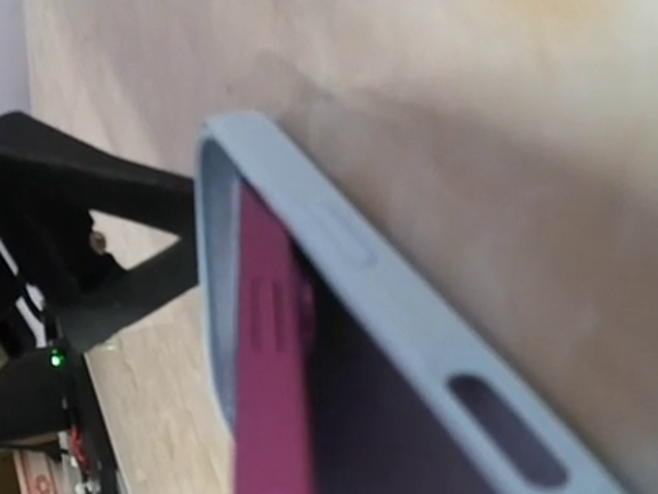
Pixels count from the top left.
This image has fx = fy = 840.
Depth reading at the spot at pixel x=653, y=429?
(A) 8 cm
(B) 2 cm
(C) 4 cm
(A)
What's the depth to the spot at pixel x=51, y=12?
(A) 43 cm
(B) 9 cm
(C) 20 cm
(A)
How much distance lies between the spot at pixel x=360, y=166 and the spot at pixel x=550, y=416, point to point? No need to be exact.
5 cm.
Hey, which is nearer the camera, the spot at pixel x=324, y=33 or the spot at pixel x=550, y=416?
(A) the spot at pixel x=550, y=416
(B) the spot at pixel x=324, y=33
(A)
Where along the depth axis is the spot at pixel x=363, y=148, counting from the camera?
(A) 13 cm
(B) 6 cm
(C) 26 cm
(A)
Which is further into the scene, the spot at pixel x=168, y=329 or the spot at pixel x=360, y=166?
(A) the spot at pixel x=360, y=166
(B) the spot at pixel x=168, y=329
(B)
